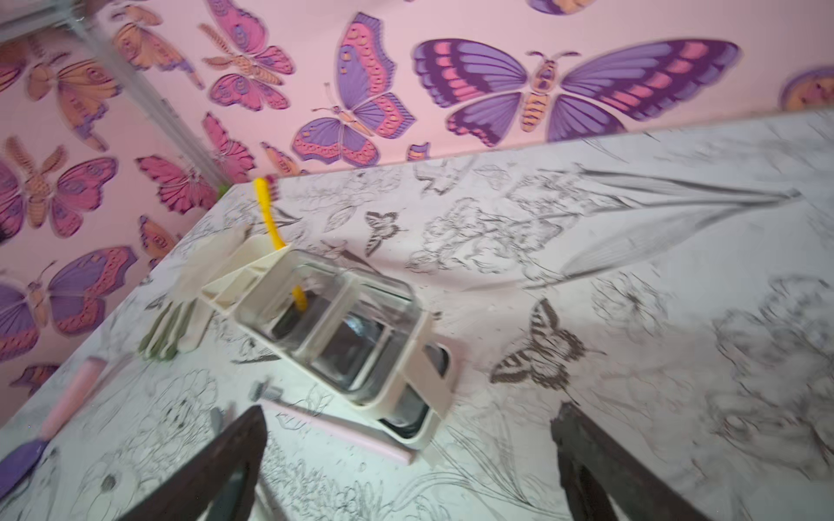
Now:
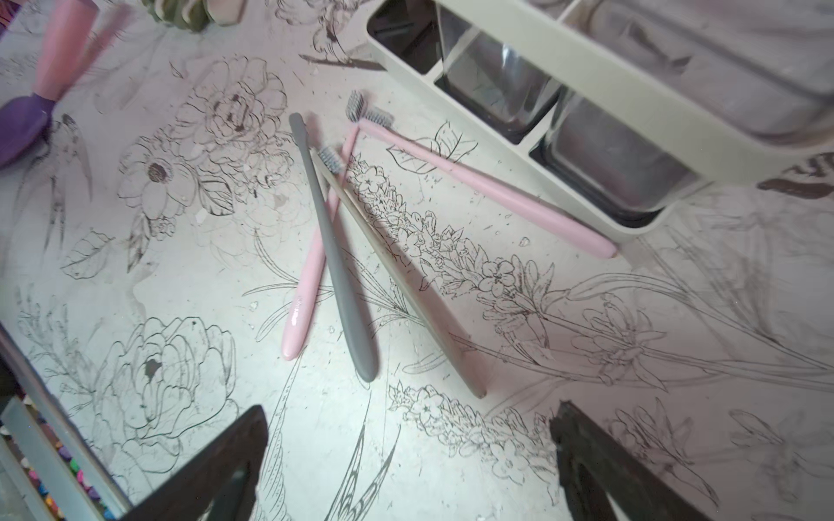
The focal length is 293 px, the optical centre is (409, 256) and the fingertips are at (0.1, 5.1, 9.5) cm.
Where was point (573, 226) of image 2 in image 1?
[381, 446]
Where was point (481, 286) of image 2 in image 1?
[334, 518]
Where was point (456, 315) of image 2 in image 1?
out of view
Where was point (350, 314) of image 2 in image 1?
out of view
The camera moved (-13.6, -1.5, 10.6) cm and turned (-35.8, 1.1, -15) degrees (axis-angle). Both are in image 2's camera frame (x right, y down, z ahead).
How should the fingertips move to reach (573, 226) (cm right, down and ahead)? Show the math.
Match in image 1: (381, 446)
Lens distortion: small
Without the rotation = (381, 446) rotated by (35.8, -1.1, 15) degrees = (361, 232)
Parallax in x = 361 - 573 = -212 px
Pixels from centre = 361 - 409 = -48 px
Depth = (focal length * move right - pixels from centre * move ahead) / parallax = (293 * (-13.6) - (-48) * 10.6) / (-212) = (-3984.8 - (-508.8)) / (-212) = -3476 / (-212) = 16.4 cm
Right of the camera: about 9.2 cm
Down from the camera: about -1.5 cm
From the fingertips = (right, down, depth) - fingertips = (9.2, -1.5, 16.4) - (0.1, 5.1, 9.5) = (9.1, -6.6, 6.9) cm
If I closed now, would that point be between the fingertips? no
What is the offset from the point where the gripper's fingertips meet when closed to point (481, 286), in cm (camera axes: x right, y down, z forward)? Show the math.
Match in image 1: (334, 518)
Lens distortion: small
Without the rotation = (334, 518) rotated by (35.8, -1.1, 15) degrees = (317, 269)
Parallax in x = 317 - 481 = -164 px
Pixels from centre = 317 - 409 = -92 px
Depth = (focal length * move right - pixels from centre * move ahead) / parallax = (293 * (-13.6) - (-92) * 10.6) / (-164) = (-3984.8 - (-975.2)) / (-164) = -3009.6 / (-164) = 18.4 cm
Right of the camera = (x - centre x) * depth / focal length = (481 - 409) * 18.4 / 293 = 4.5 cm
Down from the camera = (y - centre y) * depth / focal length = (286 - 256) * 18.4 / 293 = 1.9 cm
From the fingertips = (right, down, depth) - fingertips = (4.5, 1.9, 18.4) - (0.1, 5.1, 9.5) = (4.4, -3.2, 8.9) cm
If I closed now, would that point be between the fingertips? no
